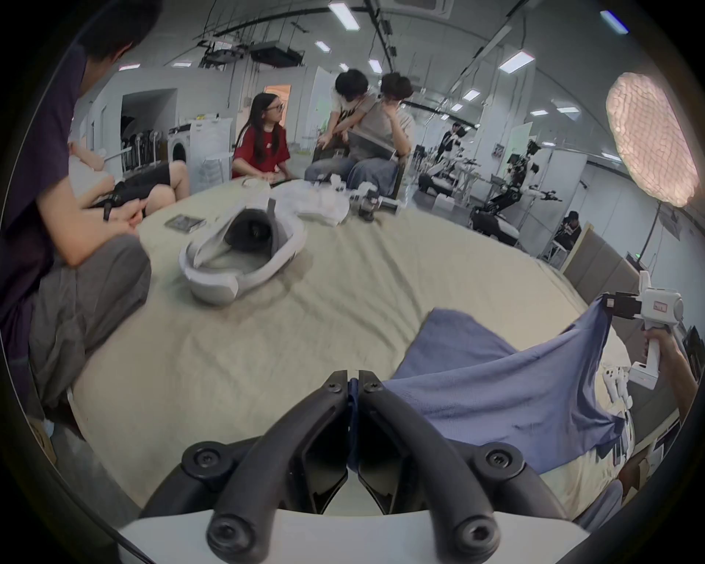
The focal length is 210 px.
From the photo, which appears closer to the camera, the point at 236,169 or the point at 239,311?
the point at 239,311

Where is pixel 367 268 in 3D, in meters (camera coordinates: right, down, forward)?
(0.030, -0.031, 0.456)

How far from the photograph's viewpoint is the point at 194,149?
4.640 ft

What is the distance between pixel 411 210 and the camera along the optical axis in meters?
0.90

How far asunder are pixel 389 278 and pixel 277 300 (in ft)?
0.78

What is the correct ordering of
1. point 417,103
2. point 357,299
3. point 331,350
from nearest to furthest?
point 331,350 < point 357,299 < point 417,103

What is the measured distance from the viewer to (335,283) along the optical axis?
1.307ft

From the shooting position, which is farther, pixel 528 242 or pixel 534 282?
pixel 528 242

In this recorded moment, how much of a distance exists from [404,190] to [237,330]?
12.592ft

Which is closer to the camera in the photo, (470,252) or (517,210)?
(470,252)

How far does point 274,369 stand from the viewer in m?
0.25

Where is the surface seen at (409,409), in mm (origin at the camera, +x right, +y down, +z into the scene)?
(22, 50, 70)

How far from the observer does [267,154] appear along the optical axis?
117.0 centimetres

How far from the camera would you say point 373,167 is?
102.3 centimetres

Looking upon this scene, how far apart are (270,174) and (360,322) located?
103.1 centimetres

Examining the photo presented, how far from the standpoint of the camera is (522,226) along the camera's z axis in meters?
2.66

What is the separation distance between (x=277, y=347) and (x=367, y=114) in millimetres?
1533

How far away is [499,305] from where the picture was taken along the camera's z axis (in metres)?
0.46

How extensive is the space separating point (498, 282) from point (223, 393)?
72.2cm

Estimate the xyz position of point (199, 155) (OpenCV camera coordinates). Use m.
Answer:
(-1.597, -1.326, 1.504)

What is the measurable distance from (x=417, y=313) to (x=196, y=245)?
40.1cm

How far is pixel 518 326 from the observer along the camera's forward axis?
1.339 ft

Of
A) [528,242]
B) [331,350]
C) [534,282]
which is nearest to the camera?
[331,350]
